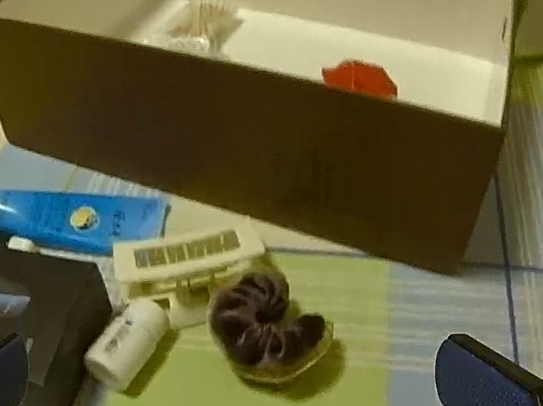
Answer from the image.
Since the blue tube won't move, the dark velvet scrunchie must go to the left in the image to meet it.
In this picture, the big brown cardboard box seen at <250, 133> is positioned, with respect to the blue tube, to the right.
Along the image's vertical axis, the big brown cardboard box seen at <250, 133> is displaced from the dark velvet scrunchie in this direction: up.
